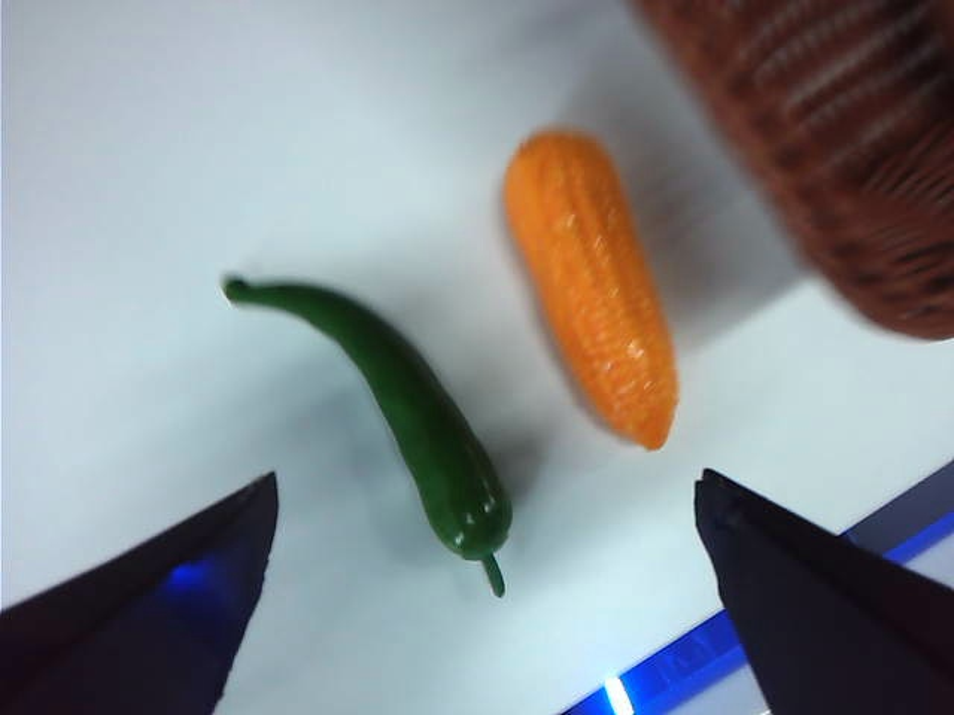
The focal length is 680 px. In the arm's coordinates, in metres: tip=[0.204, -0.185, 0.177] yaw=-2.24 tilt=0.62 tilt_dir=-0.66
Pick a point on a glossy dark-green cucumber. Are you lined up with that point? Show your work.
Glossy dark-green cucumber: pixel (397, 408)
Where the gripper would land if it went straight down: (490, 516)
Offset right in the image ≈ -0.036 m
Offset up in the image ≈ 0.041 m
Image right, in the arm's axes = (cos(yaw), sin(yaw)) = (cos(-2.24), sin(-2.24)) = (-0.620, -0.784)
Image up, in the arm's axes = (-sin(yaw), cos(yaw)) = (0.784, -0.620)
Move = offset right × image right + offset up × image up = -0.036 × (-0.620, -0.784) + 0.041 × (0.784, -0.620) = (0.054, 0.003) m
Target = tip + move = (0.204, -0.185) + (0.054, 0.003) = (0.258, -0.182) m
Length of the move = √(0.054² + 0.003²) = 0.054 m
Lined up (within 0.02 m)? 0.054 ≥ 0.02, so no
